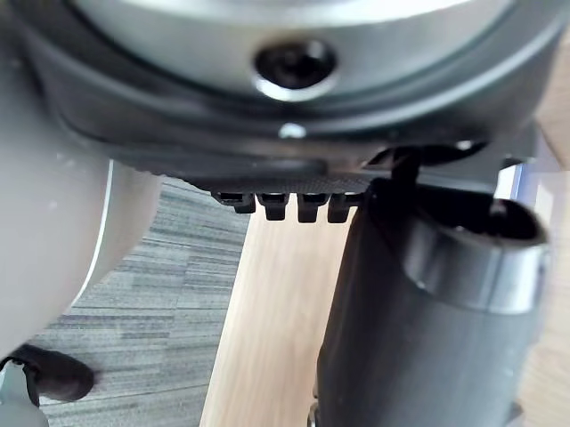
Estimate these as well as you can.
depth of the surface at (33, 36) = 4.0 cm
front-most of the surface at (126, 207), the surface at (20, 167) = the surface at (20, 167)
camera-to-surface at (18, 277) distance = 7.5 cm
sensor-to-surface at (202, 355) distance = 62.5 cm
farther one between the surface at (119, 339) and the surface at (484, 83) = the surface at (119, 339)
